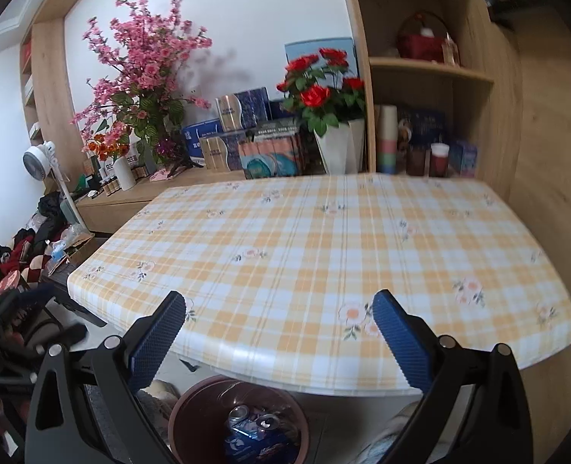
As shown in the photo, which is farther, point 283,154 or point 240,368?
point 283,154

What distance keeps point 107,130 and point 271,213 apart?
1.302 meters

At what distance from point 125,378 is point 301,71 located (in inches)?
27.48

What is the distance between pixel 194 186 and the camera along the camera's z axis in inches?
32.42

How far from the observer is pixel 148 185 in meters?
1.094

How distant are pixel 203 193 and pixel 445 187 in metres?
0.761

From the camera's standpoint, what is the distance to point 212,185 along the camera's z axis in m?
0.793

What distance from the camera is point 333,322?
0.977 feet

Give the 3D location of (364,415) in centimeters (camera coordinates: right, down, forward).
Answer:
(23.3, 53.5, 49.8)

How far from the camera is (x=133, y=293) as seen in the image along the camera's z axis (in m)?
0.386

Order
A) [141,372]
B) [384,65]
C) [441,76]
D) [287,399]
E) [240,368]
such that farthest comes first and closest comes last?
[441,76], [384,65], [287,399], [240,368], [141,372]

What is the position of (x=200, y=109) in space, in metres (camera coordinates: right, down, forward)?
(-0.445, -0.643, 1.052)

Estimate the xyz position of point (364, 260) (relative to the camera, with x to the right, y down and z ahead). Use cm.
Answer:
(13.6, 4.9, 38.6)

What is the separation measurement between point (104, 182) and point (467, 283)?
5.495ft

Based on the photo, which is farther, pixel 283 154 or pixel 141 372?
pixel 283 154

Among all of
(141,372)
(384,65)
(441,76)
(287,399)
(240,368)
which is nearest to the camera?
(141,372)

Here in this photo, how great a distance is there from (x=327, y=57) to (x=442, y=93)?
56.0cm

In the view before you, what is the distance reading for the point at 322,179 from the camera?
683 mm

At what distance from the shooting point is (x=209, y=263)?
17.27 inches

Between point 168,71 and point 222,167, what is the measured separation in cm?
60.8

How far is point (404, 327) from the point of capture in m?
0.081

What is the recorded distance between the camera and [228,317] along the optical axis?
1.074 ft

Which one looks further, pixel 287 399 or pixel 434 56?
pixel 434 56
